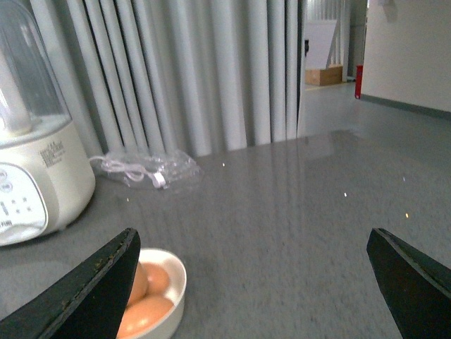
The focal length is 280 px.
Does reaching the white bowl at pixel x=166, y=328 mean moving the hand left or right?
Left

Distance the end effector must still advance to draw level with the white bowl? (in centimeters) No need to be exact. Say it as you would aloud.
Eight centimetres

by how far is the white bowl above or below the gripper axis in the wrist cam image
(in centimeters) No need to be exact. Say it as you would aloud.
Nineteen centimetres down

